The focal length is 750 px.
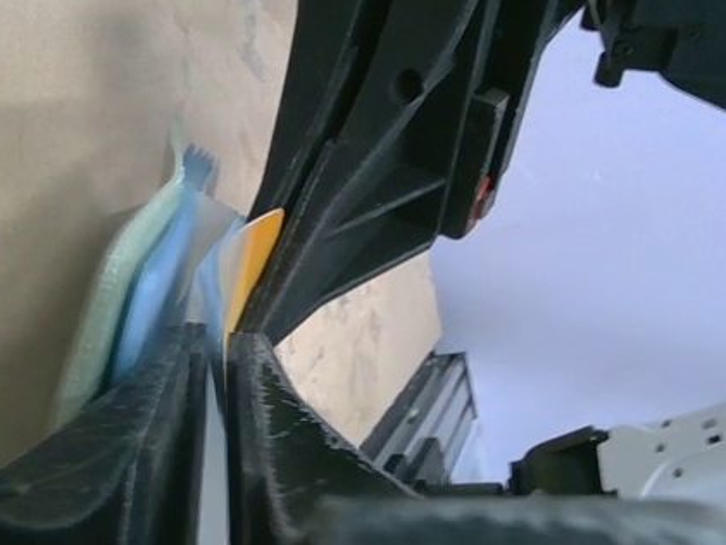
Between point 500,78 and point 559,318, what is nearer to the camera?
point 500,78

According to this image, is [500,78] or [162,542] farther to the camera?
[500,78]

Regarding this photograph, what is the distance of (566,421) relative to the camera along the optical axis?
0.802 meters

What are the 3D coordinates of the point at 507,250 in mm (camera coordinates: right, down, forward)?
(143, -23, 783)

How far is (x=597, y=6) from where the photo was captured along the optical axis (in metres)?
0.281

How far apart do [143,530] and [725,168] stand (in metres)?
0.739

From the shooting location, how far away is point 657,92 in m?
0.716

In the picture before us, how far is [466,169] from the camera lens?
231mm

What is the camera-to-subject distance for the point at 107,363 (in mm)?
149

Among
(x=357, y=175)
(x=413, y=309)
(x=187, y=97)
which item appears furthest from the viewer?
(x=413, y=309)

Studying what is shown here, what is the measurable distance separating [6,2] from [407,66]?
0.440 ft

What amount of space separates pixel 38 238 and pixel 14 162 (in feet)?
0.083

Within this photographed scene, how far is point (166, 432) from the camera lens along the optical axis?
0.297ft

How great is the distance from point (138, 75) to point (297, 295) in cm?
14.6

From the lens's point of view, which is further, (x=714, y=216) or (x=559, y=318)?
(x=559, y=318)

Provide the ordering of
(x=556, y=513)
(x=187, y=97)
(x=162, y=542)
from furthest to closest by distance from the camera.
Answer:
(x=187, y=97)
(x=162, y=542)
(x=556, y=513)

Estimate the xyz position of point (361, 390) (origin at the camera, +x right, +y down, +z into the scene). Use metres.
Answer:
(-0.003, 0.079, 0.515)

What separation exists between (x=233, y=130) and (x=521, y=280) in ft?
1.556

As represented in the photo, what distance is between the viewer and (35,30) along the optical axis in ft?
0.771

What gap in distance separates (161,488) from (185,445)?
27 mm

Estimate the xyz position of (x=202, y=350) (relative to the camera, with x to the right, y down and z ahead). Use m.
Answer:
(-0.029, 0.014, 0.133)

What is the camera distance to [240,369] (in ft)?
0.379

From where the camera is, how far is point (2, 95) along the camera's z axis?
0.711 ft
